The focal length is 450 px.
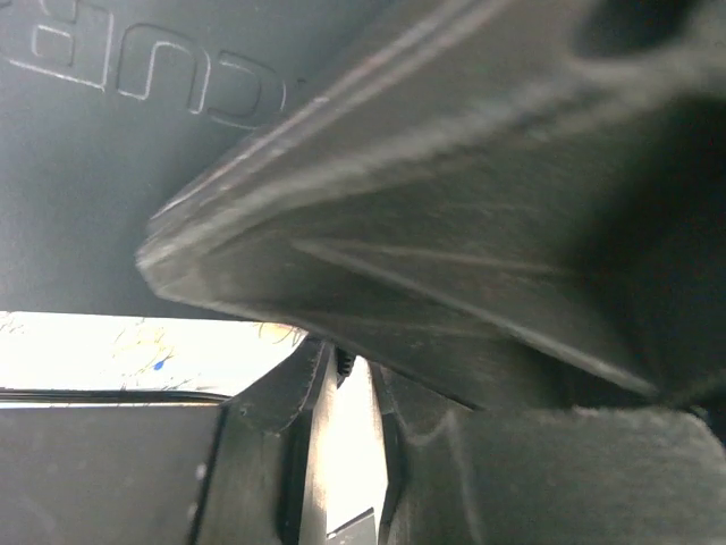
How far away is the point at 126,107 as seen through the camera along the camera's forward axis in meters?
0.088

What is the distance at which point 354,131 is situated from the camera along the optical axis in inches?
1.71

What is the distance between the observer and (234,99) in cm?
9.7

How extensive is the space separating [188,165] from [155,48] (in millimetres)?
24

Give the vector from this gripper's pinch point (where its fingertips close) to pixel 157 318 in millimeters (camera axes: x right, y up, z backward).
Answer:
(-52, 7, 29)

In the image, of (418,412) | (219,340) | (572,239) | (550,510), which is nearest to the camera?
(550,510)

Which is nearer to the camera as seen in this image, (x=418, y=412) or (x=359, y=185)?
(x=359, y=185)

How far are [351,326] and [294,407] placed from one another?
0.018m

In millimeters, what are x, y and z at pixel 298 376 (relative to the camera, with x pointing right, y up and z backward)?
(-12, -21, -93)

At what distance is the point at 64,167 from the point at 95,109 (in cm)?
1.4

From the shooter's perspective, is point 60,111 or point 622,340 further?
point 60,111

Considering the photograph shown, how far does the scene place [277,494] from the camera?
56 millimetres

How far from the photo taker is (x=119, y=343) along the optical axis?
0.396 feet

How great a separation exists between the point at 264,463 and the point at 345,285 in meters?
0.028

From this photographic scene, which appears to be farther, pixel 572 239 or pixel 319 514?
pixel 319 514

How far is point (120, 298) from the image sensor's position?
113 millimetres

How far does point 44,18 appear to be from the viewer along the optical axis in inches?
3.08

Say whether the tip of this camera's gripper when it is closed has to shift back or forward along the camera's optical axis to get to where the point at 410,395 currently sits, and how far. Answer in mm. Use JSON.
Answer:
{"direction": "back", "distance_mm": 66}

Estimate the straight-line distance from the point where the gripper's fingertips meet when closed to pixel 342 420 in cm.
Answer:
5.1

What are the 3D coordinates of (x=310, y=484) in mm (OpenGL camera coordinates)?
(-7, -32, -68)

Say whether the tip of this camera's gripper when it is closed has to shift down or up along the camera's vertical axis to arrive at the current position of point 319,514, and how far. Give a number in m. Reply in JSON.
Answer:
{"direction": "down", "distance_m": 0.029}

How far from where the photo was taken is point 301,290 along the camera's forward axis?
0.225ft

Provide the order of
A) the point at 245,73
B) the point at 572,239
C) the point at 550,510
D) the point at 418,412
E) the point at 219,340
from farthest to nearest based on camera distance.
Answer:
the point at 219,340
the point at 245,73
the point at 418,412
the point at 572,239
the point at 550,510

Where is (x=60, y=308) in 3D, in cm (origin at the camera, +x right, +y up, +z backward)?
(-7.2, -0.8, -10.8)

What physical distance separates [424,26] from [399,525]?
0.217 ft

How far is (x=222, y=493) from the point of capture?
0.118 feet

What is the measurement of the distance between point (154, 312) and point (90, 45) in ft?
0.213
